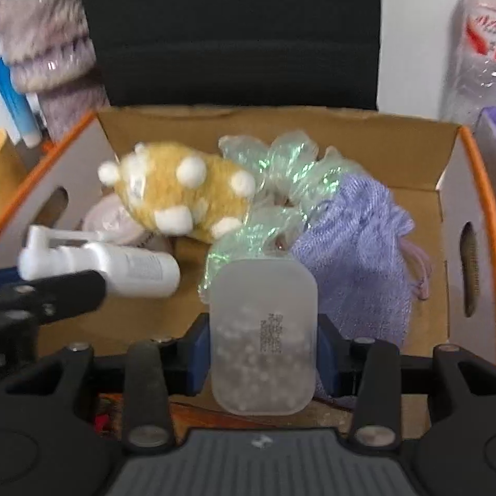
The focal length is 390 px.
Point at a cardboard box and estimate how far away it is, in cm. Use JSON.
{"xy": [479, 231], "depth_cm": 20.7}
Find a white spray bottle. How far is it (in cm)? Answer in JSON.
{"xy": [107, 265], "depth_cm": 17.4}
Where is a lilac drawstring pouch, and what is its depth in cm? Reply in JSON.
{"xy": [359, 257], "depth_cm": 22.9}
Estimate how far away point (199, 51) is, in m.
0.289
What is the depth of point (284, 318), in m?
0.129
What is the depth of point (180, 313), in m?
0.257
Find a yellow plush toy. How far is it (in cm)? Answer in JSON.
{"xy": [180, 189], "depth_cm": 21.5}
